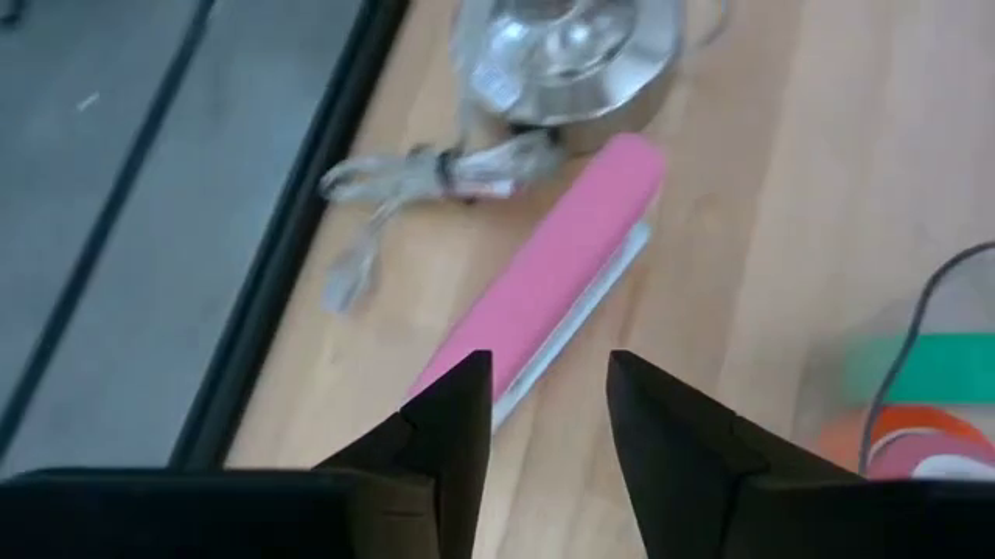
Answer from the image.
Check whether the pink stapler sits less than 16 cm away from the jaw tips. Answer yes or no.
Yes.

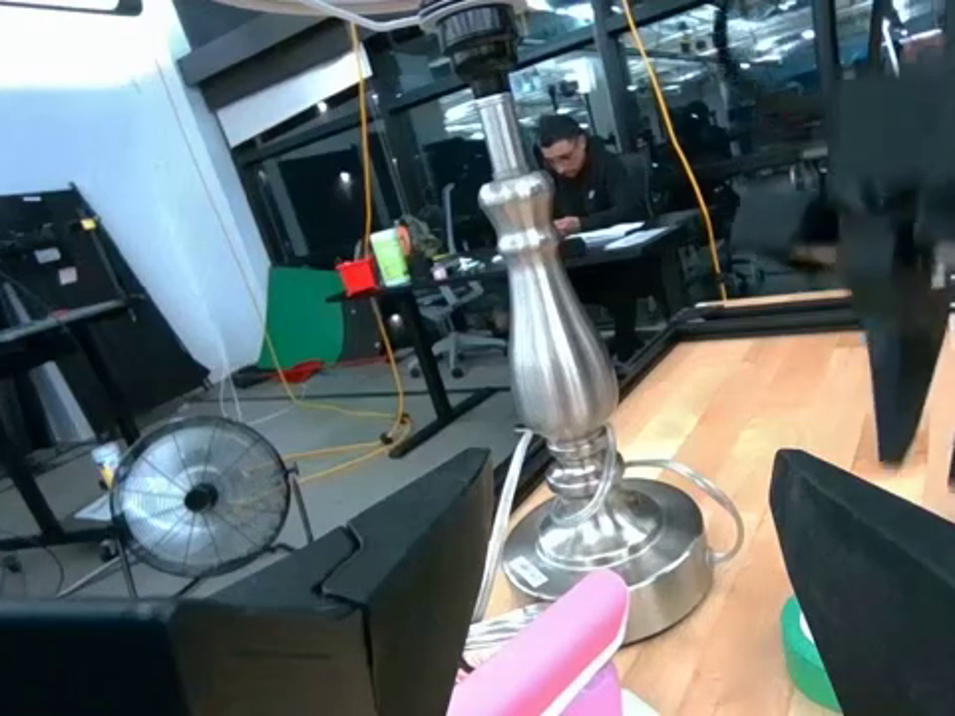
Check whether the pink stapler sits less than 32 cm away from the jaw tips. Answer yes or no.
Yes.

